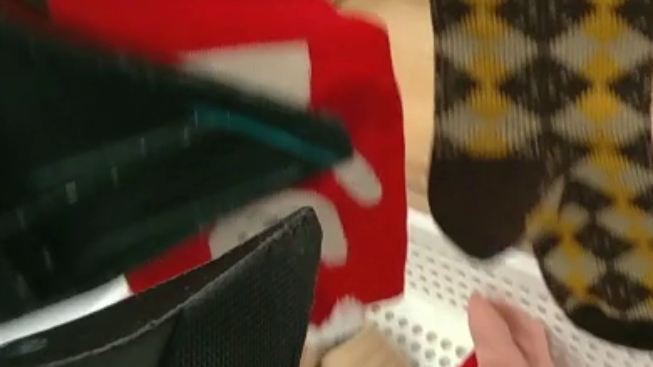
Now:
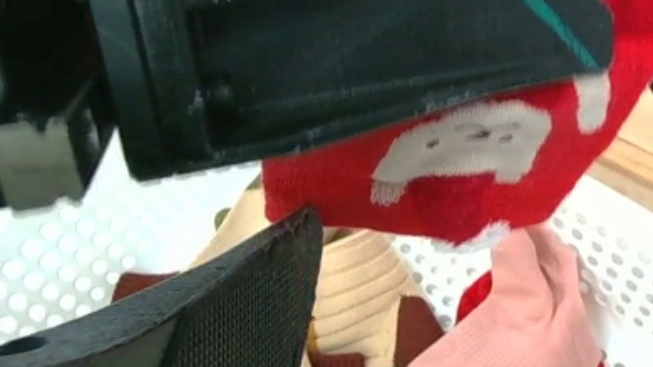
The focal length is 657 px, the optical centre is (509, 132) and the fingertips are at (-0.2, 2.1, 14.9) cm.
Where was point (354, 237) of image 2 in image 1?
[356, 337]
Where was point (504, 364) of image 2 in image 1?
out of view
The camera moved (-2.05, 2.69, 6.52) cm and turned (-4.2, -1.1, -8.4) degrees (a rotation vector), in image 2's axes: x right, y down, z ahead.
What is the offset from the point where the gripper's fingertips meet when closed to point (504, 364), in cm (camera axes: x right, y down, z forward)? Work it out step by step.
Same point in image 1: out of view, so can't triangulate
Estimated depth ≈ 30.7 cm
Right of the camera = (x - centre x) · depth / focal length = (504 - 509) · 30.7 / 657 = -0.2 cm
Down from the camera = (y - centre y) · depth / focal length = (364 - 132) · 30.7 / 657 = 10.8 cm
Offset = (right, down, depth) - fingertips = (-0.2, 10.8, 30.7) - (-0.2, 2.1, 14.9) = (0.0, 8.7, 15.8) cm
Between the fingers? no
